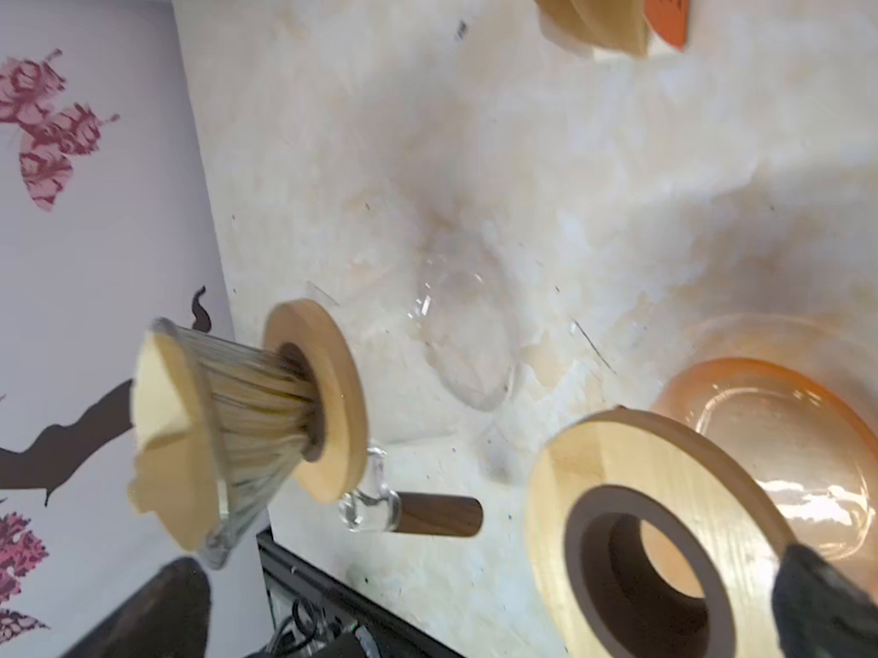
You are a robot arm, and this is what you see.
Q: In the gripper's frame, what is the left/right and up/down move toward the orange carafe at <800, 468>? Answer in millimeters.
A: 130 mm right, 92 mm down
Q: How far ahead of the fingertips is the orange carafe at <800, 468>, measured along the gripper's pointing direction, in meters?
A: About 0.110 m
